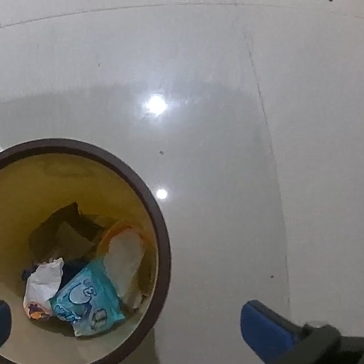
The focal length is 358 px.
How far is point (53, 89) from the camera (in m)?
0.68
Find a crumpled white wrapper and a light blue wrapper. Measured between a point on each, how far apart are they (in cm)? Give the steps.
Crumpled white wrapper: pixel (42, 283), depth ~ 47.1 cm
Light blue wrapper: pixel (87, 298), depth ~ 46.7 cm
Offset across the image ~ 6.5 cm
Depth offset = 47.1 - 46.7 = 0.4 cm
Total distance = sqrt(offset across the image**2 + depth offset**2) = sqrt(6.5**2 + 0.4**2) = 6.5 cm
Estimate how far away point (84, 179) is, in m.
0.43
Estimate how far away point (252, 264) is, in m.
0.58
